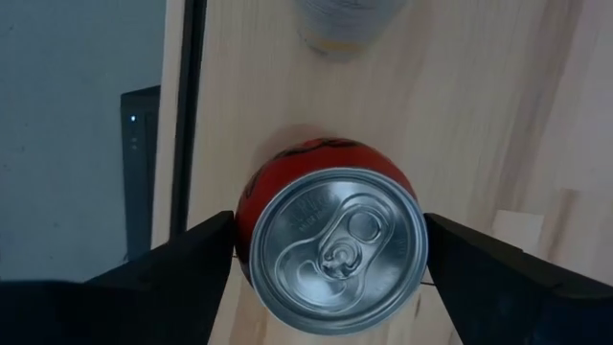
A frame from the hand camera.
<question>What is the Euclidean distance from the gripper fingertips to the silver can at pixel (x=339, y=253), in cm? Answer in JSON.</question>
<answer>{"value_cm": 1.5}</answer>
